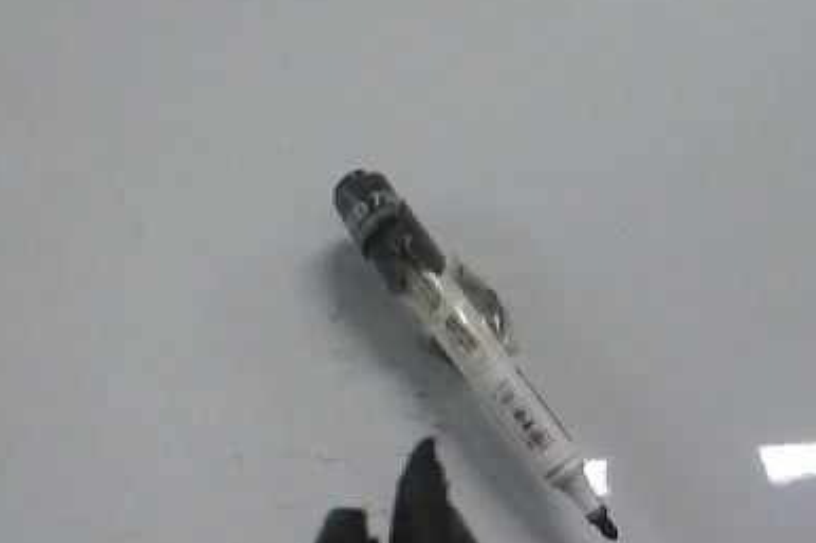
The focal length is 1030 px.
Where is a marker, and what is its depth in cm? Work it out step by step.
Pixel: (476, 353)
Edge pixels: (344, 175), (605, 491)
Apparent size = sqrt((605 - 344)**2 + (491 - 175)**2) = 410 px
Real size ~ 13.1 cm
Depth = focal length * real size / apparent size = 1030 * 13.1 / 410 = 32.9 cm
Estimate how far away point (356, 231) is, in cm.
32.8
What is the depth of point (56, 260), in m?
0.365
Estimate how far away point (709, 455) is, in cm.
32.9
